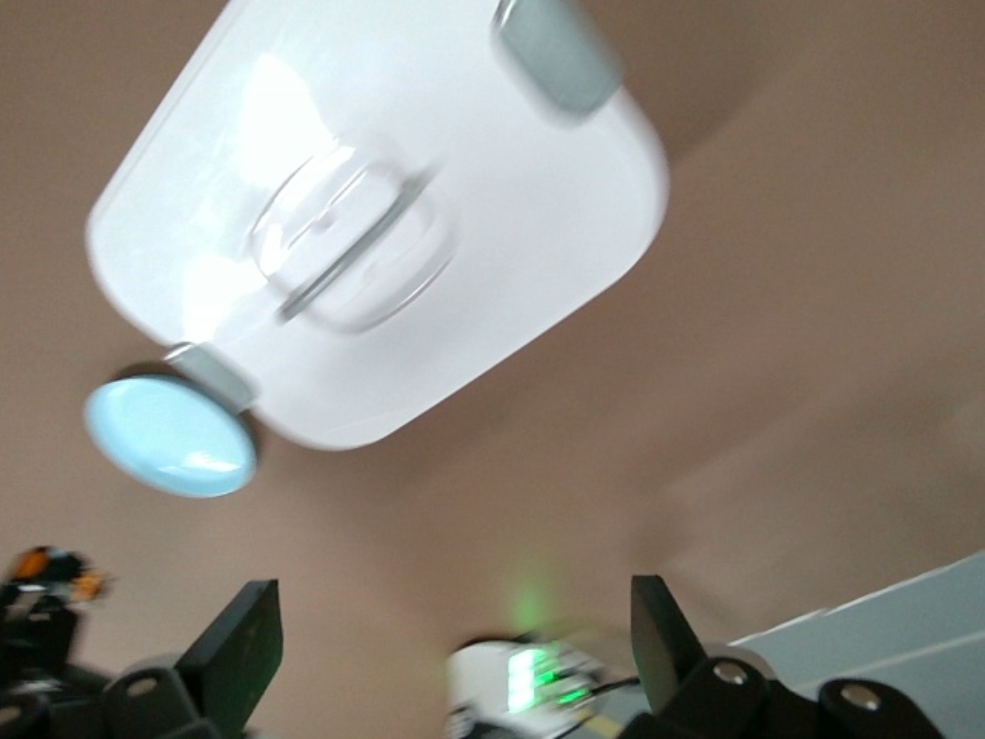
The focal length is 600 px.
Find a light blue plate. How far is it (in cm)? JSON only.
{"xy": [159, 430], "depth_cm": 70.3}
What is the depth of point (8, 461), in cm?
77.8
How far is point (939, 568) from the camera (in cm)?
71.1
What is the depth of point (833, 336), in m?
0.53
